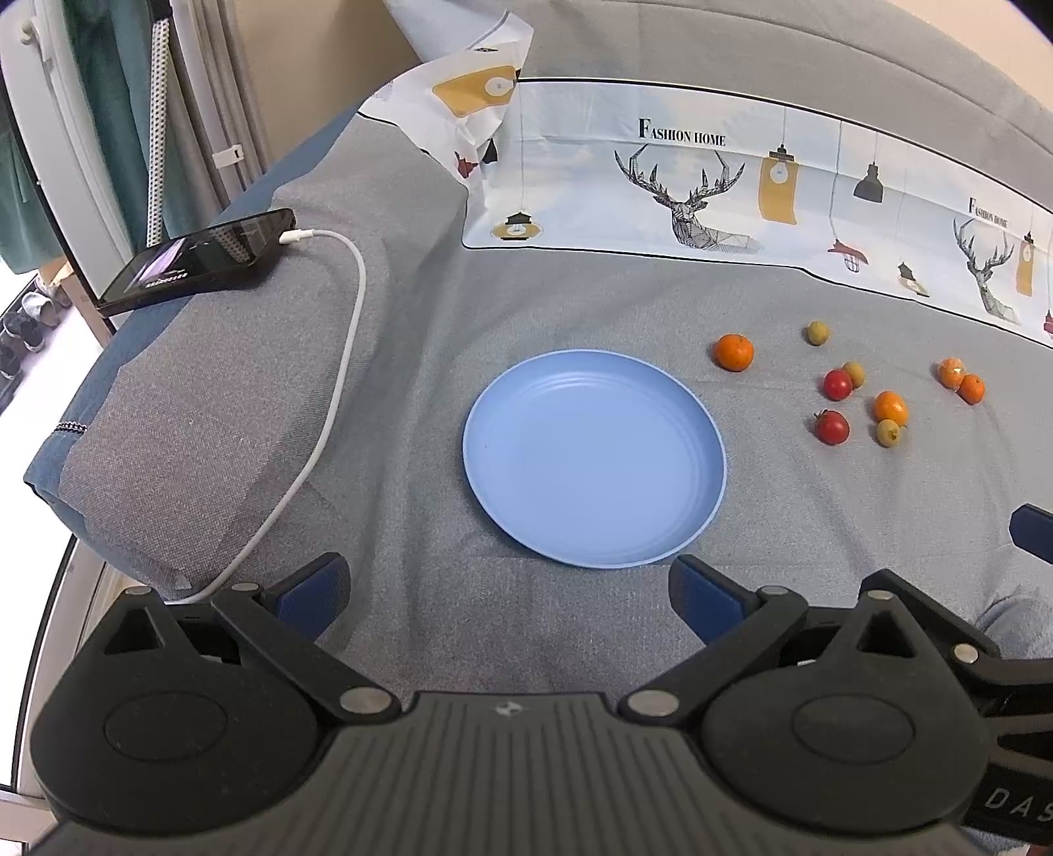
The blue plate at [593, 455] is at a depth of 37.4 cm.
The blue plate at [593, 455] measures 19.8 cm across.
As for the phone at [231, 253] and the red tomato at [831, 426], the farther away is the red tomato.
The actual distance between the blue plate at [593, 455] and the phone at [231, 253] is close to 29.7 cm.
